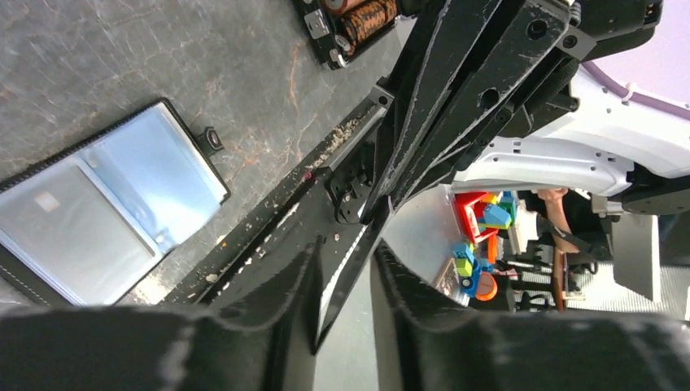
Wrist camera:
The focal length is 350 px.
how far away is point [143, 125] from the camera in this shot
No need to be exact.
Around 27 cm.

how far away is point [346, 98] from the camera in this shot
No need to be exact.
Around 51 cm.

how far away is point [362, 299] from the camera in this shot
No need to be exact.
Around 51 cm.

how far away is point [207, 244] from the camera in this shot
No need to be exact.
Around 32 cm.

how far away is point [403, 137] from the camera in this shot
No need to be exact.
Around 17 cm.

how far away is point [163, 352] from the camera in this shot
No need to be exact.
Around 3 cm.

